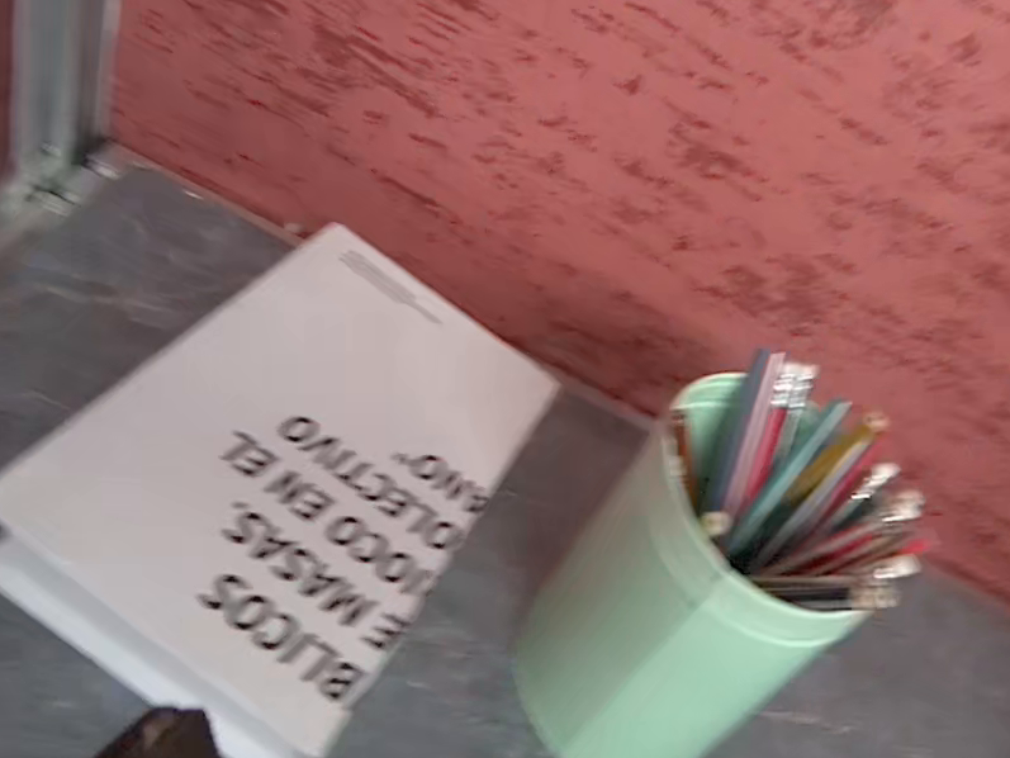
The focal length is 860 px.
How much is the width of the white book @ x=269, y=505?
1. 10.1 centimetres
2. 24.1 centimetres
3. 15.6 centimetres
3. 15.6 centimetres

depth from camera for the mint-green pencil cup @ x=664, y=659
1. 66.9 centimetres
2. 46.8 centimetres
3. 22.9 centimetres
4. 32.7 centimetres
4. 32.7 centimetres

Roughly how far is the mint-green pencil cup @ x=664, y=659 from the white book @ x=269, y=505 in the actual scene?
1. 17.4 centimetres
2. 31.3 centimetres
1. 17.4 centimetres

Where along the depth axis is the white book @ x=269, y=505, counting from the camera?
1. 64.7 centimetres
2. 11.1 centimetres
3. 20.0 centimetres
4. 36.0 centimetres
4. 36.0 centimetres

